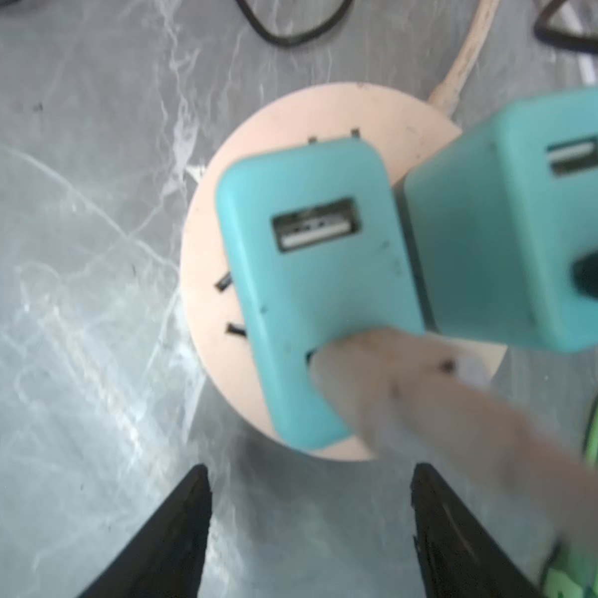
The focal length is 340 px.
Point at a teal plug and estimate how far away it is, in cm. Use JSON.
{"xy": [527, 196], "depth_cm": 5.4}
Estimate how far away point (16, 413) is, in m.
0.11
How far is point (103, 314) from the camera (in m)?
0.11
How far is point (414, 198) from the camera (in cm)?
7.9
